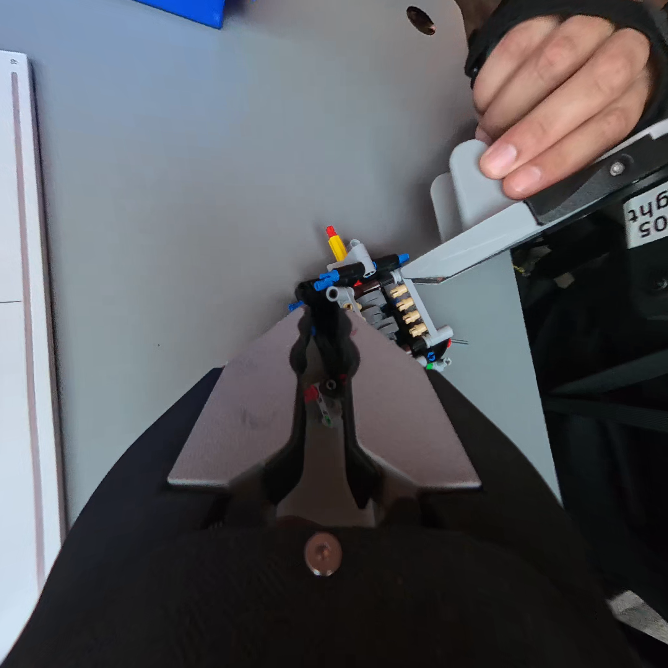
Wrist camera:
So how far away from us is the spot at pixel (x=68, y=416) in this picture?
approximately 12.5 cm
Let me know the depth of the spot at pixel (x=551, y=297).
approximately 36.4 cm
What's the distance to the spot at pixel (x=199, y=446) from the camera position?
approximately 7.0 cm
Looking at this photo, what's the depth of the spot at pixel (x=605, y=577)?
approximately 28.8 cm
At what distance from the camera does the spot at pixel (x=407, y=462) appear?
approximately 6.8 cm
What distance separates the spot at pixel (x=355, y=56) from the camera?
approximately 26.5 cm
